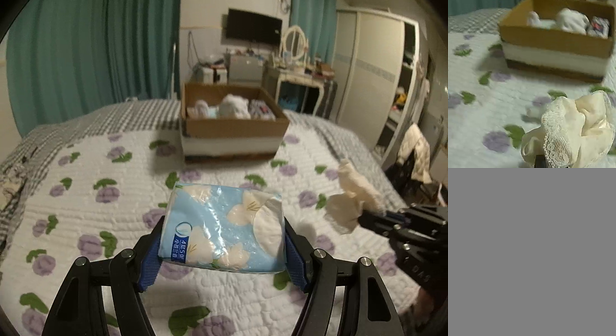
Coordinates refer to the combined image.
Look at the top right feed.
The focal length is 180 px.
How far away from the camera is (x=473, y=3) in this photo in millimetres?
1562

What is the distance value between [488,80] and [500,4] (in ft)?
6.140

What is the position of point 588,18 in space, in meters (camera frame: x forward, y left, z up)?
(0.439, -0.140, 0.172)

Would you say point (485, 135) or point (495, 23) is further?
point (495, 23)

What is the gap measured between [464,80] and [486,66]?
6.3cm

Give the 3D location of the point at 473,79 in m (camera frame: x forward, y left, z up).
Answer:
(0.387, 0.126, 0.012)

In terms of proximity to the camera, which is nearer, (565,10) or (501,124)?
(501,124)

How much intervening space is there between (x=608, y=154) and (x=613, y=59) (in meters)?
0.260

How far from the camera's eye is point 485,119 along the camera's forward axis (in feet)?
0.978

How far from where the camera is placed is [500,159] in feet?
0.773

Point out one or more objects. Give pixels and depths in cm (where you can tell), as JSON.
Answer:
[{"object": "cardboard box", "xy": [559, 38], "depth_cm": 31.5}, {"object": "cream lace cloth", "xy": [574, 130]}]

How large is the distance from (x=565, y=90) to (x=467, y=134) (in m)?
0.195

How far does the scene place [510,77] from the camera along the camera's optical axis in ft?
1.267

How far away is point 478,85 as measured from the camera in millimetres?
371

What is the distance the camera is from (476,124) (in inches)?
11.34

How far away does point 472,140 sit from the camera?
0.261 meters

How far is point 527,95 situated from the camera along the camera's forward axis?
1.126 ft

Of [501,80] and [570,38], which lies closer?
[570,38]
